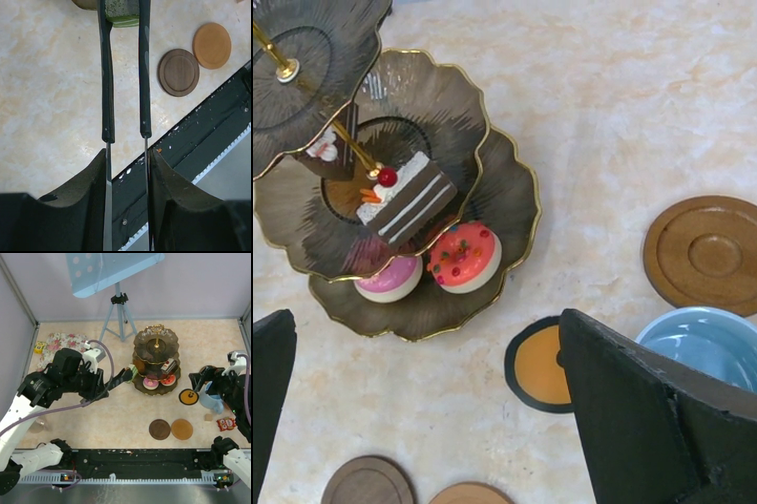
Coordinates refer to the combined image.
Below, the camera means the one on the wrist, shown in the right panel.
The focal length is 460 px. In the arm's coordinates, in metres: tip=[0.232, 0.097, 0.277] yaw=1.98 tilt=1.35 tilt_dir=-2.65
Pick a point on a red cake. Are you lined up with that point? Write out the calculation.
Red cake: pixel (465, 255)
Where the gripper would land if it went straight down: (532, 420)
Error right in the picture ~ -0.040 m
Error up in the picture ~ 0.133 m
Picture right, in the arm's axes = (cos(yaw), sin(yaw)) = (cos(1.98), sin(1.98)) = (-0.398, 0.917)
Picture up, in the arm's axes = (-sin(yaw), cos(yaw)) = (-0.917, -0.398)
Move = error right * picture right + error up * picture up = -0.040 * (-0.398, 0.917) + 0.133 * (-0.917, -0.398) = (-0.106, -0.090) m
Goal = tip + move = (0.232, 0.097) + (-0.106, -0.090) = (0.126, 0.007) m
Distance to move = sqrt((-0.106)**2 + (-0.090)**2) = 0.139 m
Lined up (within 0.02 m)? 0.139 >= 0.02, so no
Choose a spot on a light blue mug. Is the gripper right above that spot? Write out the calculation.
Light blue mug: pixel (713, 352)
Where the gripper would land if it went straight down: (532, 420)
Error right in the picture ~ 0.142 m
Error up in the picture ~ 0.040 m
Picture right, in the arm's axes = (cos(yaw), sin(yaw)) = (cos(1.98), sin(1.98)) = (-0.398, 0.917)
Picture up, in the arm's axes = (-sin(yaw), cos(yaw)) = (-0.917, -0.398)
Move = error right * picture right + error up * picture up = 0.142 * (-0.398, 0.917) + 0.040 * (-0.917, -0.398) = (-0.093, 0.114) m
Goal = tip + move = (0.232, 0.097) + (-0.093, 0.114) = (0.139, 0.211) m
Distance to move = sqrt((-0.093)**2 + 0.114**2) = 0.147 m
Lined up (within 0.02 m)? 0.147 >= 0.02, so no
